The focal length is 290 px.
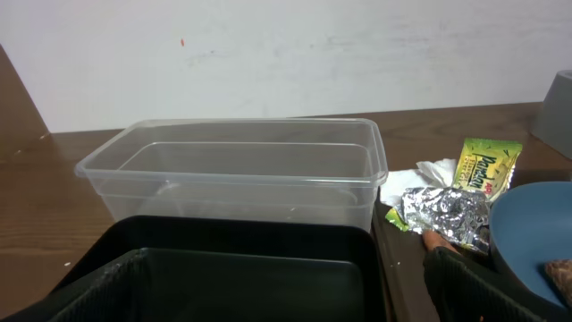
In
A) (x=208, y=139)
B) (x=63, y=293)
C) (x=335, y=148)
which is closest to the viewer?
(x=63, y=293)

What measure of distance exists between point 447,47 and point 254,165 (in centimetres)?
43.3

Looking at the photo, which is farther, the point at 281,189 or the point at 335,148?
the point at 335,148

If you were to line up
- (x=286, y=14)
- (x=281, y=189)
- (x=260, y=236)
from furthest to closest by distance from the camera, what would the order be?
(x=286, y=14) → (x=260, y=236) → (x=281, y=189)

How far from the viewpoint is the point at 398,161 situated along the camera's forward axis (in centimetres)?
44.8

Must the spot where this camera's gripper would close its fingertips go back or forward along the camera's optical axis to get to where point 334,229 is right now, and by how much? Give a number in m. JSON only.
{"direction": "forward", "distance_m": 0.183}

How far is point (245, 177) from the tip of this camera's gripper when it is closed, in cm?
17.3

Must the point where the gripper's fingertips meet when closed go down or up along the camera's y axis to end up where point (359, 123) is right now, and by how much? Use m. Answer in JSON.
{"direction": "up", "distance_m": 0.078}

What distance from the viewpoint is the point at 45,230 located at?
37.3 centimetres

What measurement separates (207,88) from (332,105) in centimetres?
26.0

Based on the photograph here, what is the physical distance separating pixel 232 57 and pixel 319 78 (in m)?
0.17

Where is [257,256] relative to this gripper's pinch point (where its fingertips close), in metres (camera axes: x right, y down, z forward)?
(-0.031, 0.066, 0.209)

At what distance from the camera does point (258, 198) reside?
28.1 centimetres

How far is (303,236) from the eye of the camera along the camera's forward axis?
0.942 ft

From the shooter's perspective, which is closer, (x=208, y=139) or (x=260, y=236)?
(x=260, y=236)

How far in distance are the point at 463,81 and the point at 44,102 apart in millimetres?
877

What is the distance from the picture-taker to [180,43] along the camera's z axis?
0.55 meters

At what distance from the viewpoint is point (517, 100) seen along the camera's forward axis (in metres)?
0.59

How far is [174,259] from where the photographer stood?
0.31m

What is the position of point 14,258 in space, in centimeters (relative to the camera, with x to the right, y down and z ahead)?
(-31.9, 11.4, 33.6)

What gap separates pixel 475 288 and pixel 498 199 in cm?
26.1

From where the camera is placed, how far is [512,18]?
20.30 inches

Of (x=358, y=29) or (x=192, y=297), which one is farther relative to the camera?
(x=358, y=29)

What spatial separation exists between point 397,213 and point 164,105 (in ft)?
1.69

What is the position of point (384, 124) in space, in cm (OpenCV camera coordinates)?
(18.5, -7.1, 55.8)

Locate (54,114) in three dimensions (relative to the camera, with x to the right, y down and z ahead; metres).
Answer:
(-0.513, -0.102, 0.631)

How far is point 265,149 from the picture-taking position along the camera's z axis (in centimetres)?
39.0
